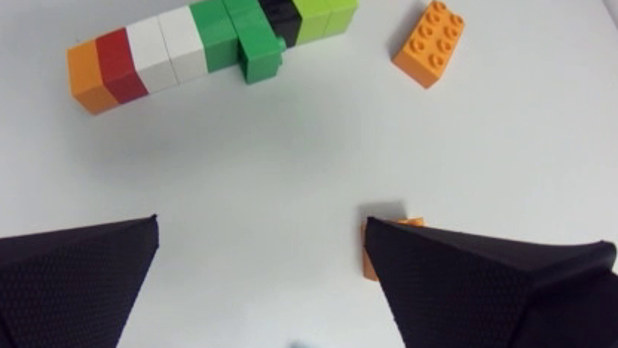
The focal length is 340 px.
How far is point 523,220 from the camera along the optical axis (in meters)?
0.218

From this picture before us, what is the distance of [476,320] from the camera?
60mm

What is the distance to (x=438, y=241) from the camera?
77 millimetres

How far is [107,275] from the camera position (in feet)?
0.238

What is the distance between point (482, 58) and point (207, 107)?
0.213m

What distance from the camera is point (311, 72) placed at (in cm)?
20.4

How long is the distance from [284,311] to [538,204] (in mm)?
207

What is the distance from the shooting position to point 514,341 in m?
0.047

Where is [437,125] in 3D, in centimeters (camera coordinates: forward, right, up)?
(21.5, 8.7, 3.0)

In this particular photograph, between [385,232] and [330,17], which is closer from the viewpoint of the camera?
[385,232]

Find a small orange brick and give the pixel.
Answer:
[367,265]

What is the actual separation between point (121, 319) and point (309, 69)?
17.3 centimetres

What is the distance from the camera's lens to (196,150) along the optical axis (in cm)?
18.1

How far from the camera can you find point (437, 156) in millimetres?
211

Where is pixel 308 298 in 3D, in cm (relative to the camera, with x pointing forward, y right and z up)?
(18.0, 0.1, -6.9)

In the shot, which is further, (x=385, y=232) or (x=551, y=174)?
(x=551, y=174)

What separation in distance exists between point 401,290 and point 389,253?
13 mm

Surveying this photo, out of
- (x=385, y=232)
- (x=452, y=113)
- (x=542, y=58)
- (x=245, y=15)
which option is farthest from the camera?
(x=542, y=58)
